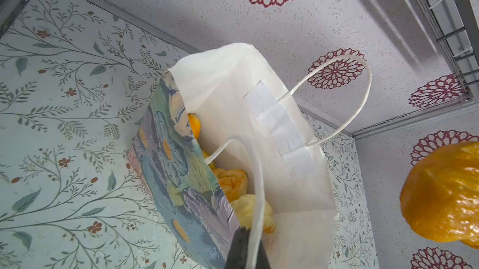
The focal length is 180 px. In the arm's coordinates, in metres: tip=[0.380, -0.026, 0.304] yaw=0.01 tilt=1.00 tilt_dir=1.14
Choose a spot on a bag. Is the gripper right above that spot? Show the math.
Bag: pixel (224, 84)
Where the gripper would land: (151, 224)
Gap right in the picture ≈ 0.029 m
Gap up in the picture ≈ 0.160 m
Picture right, in the arm's axes = (cos(yaw), sin(yaw)) = (cos(0.01), sin(0.01)) = (1.000, 0.010)
Picture up, in the arm's axes = (-sin(yaw), cos(yaw)) = (-0.010, 1.000)
Move = gap right × picture right + gap up × picture up = 0.029 × (1.000, 0.010) + 0.160 × (-0.010, 1.000) = (0.027, 0.160) m
New position = tip + move = (0.380, -0.026) + (0.027, 0.160) = (0.407, 0.134) m
Length of the move = √(0.027² + 0.160²) = 0.162 m
Lined up (within 0.02 m)? 0.162 ≥ 0.02, so no
